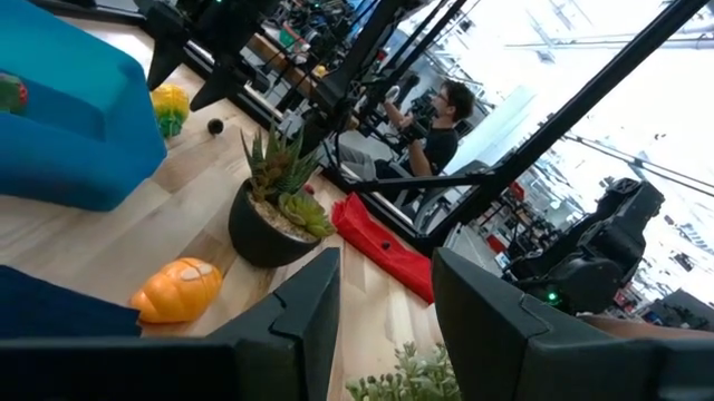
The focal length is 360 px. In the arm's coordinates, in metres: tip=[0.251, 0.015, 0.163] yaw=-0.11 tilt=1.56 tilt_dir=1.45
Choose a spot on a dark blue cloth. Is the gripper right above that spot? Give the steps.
Dark blue cloth: at (46, 311)
Where the gripper would land: below the image
Gap right in the image: about -0.095 m
Gap up in the image: about 0.071 m
Image right, in the arm's axes = (cos(yaw), sin(yaw)) = (cos(-0.11), sin(-0.11)) = (0.994, -0.110)
Image up, in the arm's axes = (-sin(yaw), cos(yaw)) = (0.110, 0.994)
Move = gap right * image right + gap up * image up = -0.095 * (0.994, -0.110) + 0.071 * (0.110, 0.994) = (-0.087, 0.081) m
Goal = tip + move = (0.251, 0.015) + (-0.087, 0.081) = (0.164, 0.096) m
Distance to move = sqrt((-0.087)^2 + 0.081^2) = 0.119 m
Lined up (within 0.02 m)? 0.119 >= 0.02, so no
